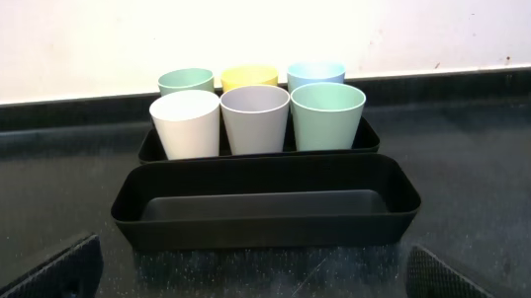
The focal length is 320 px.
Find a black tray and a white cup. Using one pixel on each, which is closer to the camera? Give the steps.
Black tray: pixel (316, 199), depth ≈ 32.4 cm
White cup: pixel (187, 105), depth ≈ 35.8 cm
Depths: 32.4 < 35.8
Closer: black tray
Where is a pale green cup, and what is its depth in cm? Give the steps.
Location: (316, 113)
Opposite edges: (293, 116), (360, 116)
Size in the image = 360 − 293 = 67 px
Physical size ≈ 6.4 cm
Depth = focal length × physical size ÷ size in the image = 320 × 6.4 ÷ 67 = 30.6 cm
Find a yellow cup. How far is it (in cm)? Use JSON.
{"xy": [244, 75], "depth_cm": 42.6}
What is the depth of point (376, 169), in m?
0.314
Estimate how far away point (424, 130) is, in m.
0.422
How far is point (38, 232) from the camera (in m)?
0.323
